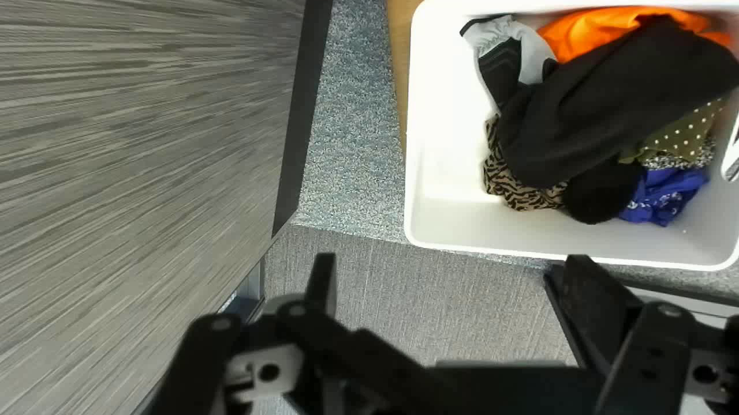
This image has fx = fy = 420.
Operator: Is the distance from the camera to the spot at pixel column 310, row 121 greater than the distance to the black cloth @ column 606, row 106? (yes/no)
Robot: Yes.
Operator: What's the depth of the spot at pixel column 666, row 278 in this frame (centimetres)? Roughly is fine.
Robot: 139 cm.
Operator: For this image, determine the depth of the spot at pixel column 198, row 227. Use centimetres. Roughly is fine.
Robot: 74 cm.
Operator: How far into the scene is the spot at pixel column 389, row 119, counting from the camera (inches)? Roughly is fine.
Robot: 52 in.
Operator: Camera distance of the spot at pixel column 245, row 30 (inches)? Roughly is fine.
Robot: 28 in.
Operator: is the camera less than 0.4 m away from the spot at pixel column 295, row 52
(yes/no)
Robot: No.
